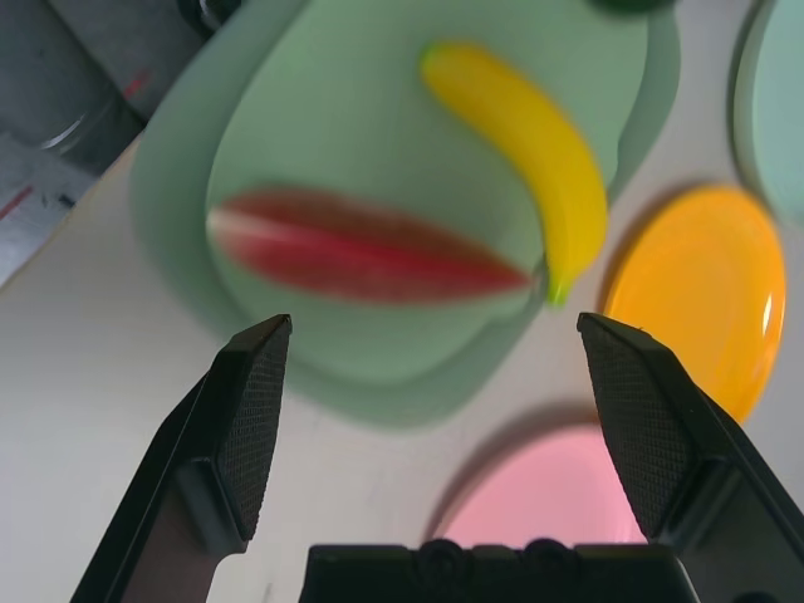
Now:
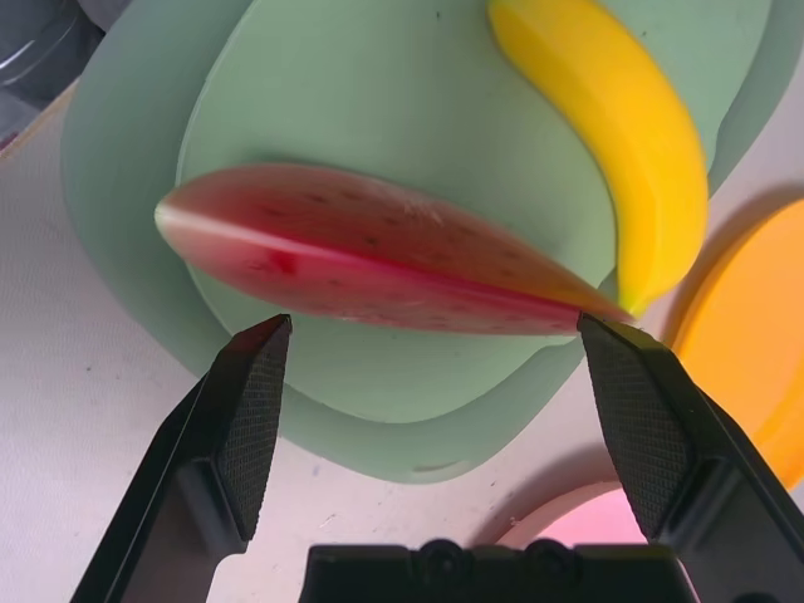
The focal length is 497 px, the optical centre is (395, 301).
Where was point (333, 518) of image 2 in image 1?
[335, 462]
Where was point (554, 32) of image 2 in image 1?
[473, 83]
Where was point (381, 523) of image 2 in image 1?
[373, 466]
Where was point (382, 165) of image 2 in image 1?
[355, 186]
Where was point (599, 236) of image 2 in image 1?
[528, 231]
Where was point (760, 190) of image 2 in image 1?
[660, 190]
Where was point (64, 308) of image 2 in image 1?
[129, 301]
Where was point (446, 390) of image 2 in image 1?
[417, 357]
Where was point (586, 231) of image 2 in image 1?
[516, 228]
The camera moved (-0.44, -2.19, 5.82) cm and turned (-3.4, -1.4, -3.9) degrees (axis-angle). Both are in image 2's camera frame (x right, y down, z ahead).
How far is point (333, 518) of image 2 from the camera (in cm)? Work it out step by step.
In image 1: (335, 462)
Lens distortion: small
Corrected for the turn = (335, 462) rotated by (3.4, 1.4, 3.9) degrees = (339, 426)
Shift in y = 426 - 518 = -92 px
Pixels from centre = 426 - 301 = 125 px
Depth = (focal length * move down - pixels from centre * move ahead) / shift = (497 * (-2.19) - 125 * 5.82) / (-92) = (-1088.43 - 727.5) / (-92) = -1815.93 / (-92) = 19.7 cm
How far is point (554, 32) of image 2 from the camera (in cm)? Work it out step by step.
In image 1: (473, 83)
Lens distortion: small
Corrected for the turn = (473, 83) rotated by (3.4, 1.4, 3.9) degrees = (504, 52)
Shift in x = 504 - 554 = -50 px
Pixels from centre = 504 - 395 = 109 px
Depth = (focal length * move right - pixels from centre * move ahead) / shift = (497 * (-0.44) - 109 * 5.82) / (-50) = (-218.68 - 634.38) / (-50) = -853.06 / (-50) = 17.1 cm
